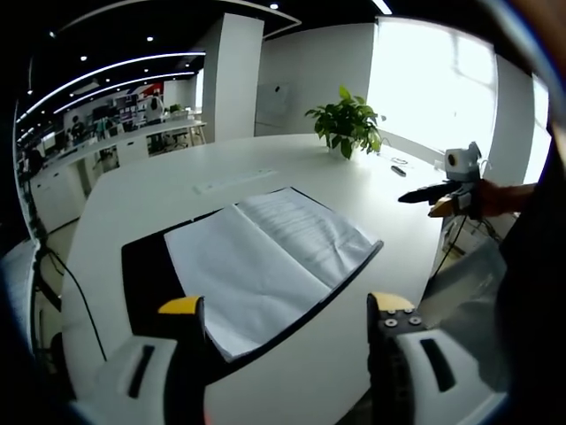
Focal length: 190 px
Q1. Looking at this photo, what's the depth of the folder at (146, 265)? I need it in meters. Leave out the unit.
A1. 0.264

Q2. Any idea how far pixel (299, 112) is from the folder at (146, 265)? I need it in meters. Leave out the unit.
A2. 3.172

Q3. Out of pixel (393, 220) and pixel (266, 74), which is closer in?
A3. pixel (393, 220)

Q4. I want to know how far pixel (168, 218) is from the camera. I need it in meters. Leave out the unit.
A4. 0.385

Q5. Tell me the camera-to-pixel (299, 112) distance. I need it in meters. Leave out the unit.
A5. 2.832

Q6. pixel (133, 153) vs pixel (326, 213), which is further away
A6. pixel (133, 153)

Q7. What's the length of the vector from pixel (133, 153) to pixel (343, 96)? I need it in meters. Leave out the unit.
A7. 2.214

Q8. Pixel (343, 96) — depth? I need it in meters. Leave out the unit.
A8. 0.808

